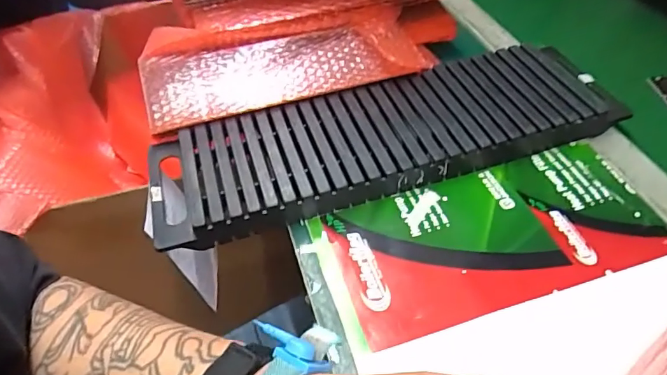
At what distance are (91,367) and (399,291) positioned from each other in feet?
0.715

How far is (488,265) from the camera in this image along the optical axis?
389 mm

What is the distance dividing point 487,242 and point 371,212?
0.337 feet

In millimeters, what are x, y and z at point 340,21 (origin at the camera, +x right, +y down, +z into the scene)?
(8, -184, 529)

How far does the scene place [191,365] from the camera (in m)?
0.265

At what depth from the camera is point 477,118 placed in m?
0.469

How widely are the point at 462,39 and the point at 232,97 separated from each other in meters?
0.332

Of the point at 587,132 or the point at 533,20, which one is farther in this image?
the point at 533,20

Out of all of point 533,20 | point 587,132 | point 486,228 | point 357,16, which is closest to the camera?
point 486,228

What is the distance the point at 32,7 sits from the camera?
3.464ft

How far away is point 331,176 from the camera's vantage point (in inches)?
16.91

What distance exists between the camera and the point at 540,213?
42.3 centimetres

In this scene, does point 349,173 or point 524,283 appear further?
point 349,173

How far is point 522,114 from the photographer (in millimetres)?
464

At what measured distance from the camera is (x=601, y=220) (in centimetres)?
41.6

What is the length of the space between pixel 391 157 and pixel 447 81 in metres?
0.139

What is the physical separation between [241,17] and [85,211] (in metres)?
0.371

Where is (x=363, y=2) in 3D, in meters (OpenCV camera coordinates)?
(0.033, -0.202, 0.524)

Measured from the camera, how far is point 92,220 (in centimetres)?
66.2

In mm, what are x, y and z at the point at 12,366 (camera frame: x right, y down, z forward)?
(-177, 99, 264)

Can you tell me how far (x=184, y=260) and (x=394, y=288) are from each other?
0.715 ft

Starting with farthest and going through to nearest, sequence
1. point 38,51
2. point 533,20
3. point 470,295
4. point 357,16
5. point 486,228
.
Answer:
point 533,20 → point 38,51 → point 357,16 → point 486,228 → point 470,295

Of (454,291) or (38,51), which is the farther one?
(38,51)
